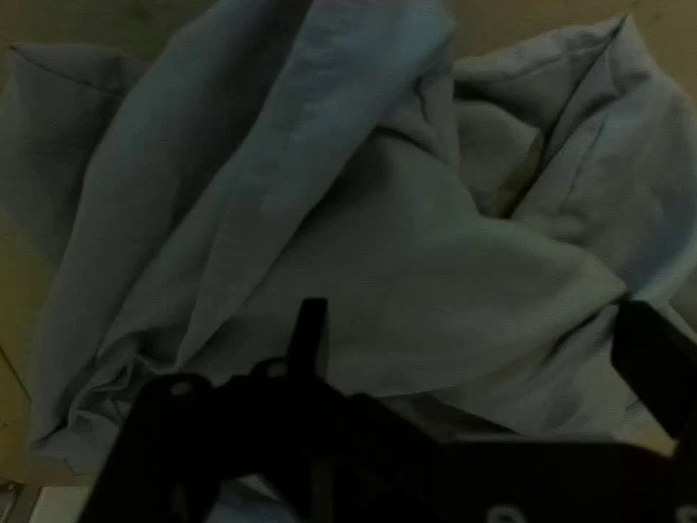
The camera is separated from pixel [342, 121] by 15 centimetres.
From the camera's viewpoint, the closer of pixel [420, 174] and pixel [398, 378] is pixel [420, 174].
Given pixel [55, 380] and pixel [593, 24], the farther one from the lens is pixel [55, 380].
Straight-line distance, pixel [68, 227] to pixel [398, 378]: 14 centimetres.
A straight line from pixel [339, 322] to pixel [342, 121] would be 7 centimetres long.
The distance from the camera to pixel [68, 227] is 21 centimetres.
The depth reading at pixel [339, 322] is 19 centimetres.
